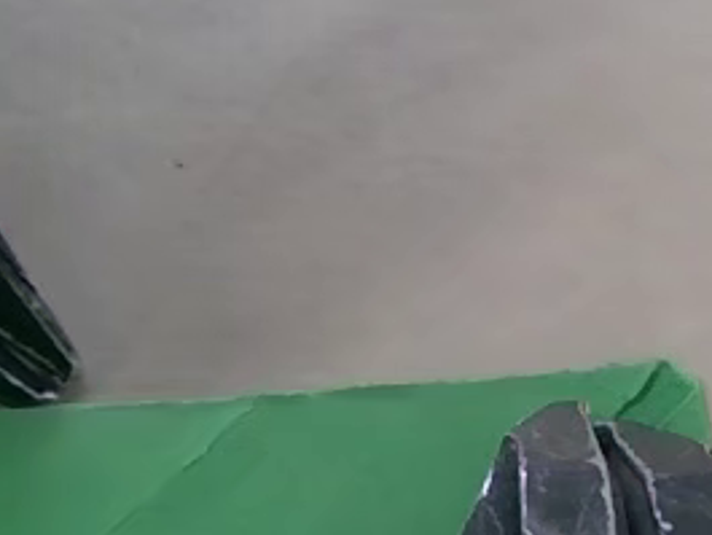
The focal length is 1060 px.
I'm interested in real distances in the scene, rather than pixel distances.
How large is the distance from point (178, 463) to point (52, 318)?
2.1 cm

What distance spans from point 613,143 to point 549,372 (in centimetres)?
3.4

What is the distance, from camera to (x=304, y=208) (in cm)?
13.5

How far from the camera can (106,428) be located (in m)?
0.125

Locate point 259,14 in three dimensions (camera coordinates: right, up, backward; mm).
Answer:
(-13, 36, -156)

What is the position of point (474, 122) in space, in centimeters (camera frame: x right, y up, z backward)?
(1.6, 1.9, -13.8)

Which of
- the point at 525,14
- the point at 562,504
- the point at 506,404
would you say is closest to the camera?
the point at 562,504

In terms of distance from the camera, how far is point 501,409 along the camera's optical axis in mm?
106

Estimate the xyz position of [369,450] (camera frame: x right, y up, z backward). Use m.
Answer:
(0.002, -0.019, -0.110)

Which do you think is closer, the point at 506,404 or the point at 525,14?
the point at 506,404

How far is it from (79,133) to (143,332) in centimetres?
3.5

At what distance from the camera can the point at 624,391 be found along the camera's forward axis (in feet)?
0.347

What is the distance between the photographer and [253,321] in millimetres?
126

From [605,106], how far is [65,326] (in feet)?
0.235

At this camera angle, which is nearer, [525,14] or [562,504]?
[562,504]

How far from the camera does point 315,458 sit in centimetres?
11.1

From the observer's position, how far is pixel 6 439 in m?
0.124

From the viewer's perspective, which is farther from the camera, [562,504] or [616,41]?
[616,41]

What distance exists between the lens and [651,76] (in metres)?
0.137

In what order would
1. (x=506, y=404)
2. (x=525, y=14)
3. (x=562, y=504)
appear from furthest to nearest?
(x=525, y=14), (x=506, y=404), (x=562, y=504)

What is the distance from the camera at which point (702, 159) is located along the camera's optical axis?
12.8 cm

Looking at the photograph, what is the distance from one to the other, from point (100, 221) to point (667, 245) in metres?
0.071

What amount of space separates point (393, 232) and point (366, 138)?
1.6cm
